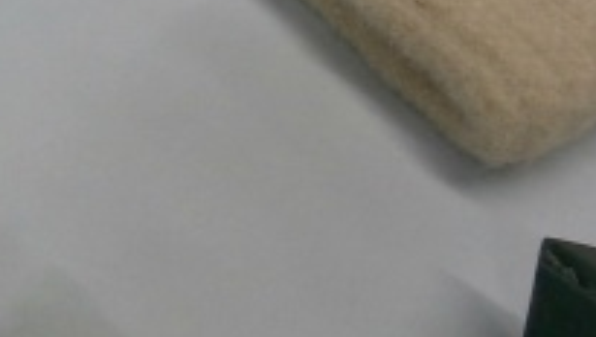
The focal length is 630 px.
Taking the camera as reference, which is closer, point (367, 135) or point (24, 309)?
point (24, 309)

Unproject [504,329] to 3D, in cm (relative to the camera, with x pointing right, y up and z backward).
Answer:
(3.4, -2.7, -11.1)

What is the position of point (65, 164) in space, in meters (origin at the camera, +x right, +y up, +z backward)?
(-0.044, 0.001, -0.115)

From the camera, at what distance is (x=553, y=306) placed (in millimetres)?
86

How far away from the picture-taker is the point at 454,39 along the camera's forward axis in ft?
0.391

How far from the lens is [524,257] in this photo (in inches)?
4.68

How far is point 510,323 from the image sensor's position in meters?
0.111

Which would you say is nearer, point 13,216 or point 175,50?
point 13,216

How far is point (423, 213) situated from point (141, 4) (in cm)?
7.5

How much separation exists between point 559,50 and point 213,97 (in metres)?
0.062

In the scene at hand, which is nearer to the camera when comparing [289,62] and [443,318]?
[443,318]

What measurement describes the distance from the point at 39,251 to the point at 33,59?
1.75 inches

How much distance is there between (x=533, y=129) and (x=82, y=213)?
0.079m

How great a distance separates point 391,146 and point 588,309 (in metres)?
0.055

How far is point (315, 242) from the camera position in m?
0.114

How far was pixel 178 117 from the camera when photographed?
0.124 meters

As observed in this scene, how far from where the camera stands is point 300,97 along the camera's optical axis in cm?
13.1

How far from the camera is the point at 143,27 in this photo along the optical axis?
13.6cm

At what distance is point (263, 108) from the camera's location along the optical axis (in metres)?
0.128

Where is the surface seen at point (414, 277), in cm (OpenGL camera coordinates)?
(2.0, -1.9, -11.3)
